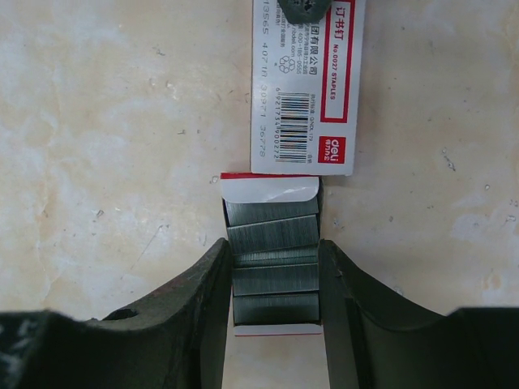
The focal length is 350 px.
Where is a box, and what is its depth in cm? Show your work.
Location: (306, 54)
Edge pixels: (306, 173), (308, 24)
Apparent size = sqrt((308 - 306)^2 + (173 - 24)^2) = 149 px
True size: about 5.3 cm
Depth = focal length * true size / apparent size = 350 * 5.3 / 149 = 12.4 cm
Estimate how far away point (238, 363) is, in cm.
16.5
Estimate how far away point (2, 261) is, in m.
0.150
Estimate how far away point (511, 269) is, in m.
0.159
